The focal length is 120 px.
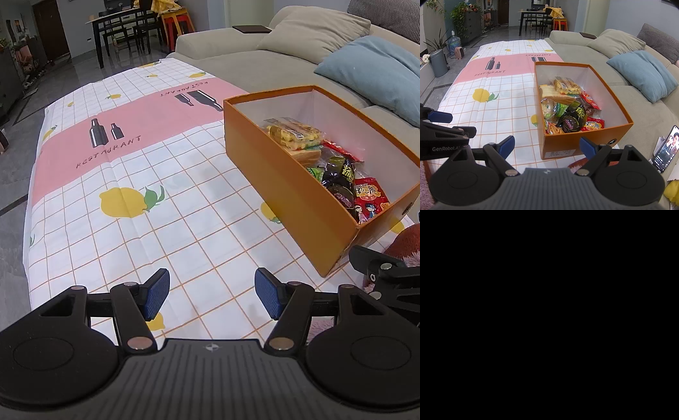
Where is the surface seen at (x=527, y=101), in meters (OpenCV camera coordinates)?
(-0.072, -0.025, 0.418)

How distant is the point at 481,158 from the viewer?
0.254 feet

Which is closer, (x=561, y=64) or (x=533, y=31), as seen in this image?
(x=561, y=64)

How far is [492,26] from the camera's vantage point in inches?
155.59

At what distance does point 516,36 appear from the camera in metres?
2.828

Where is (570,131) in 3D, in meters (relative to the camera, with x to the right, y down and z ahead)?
(0.055, 0.054, 0.294)

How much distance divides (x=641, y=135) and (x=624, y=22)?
147.2 cm

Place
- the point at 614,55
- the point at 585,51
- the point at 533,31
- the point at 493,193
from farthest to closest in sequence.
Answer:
the point at 533,31
the point at 585,51
the point at 614,55
the point at 493,193

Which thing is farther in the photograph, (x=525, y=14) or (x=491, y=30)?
(x=491, y=30)

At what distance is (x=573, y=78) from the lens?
1.525 ft

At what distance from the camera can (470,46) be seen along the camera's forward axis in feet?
7.234

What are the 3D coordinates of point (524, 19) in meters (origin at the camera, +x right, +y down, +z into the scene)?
(-0.745, -2.941, 3.123)

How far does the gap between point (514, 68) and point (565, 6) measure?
3128 millimetres

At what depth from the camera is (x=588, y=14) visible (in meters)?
1.960

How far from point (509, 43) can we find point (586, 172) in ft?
3.673

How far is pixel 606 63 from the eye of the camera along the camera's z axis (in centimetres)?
72.9

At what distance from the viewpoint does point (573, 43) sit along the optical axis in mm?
1063

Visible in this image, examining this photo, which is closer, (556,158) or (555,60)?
(556,158)

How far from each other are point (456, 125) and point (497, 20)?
6059 mm

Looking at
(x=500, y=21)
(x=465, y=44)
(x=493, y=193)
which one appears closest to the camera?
(x=493, y=193)

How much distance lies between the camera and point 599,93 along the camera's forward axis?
0.380 metres

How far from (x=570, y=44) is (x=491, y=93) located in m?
0.899

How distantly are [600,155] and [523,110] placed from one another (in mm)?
338
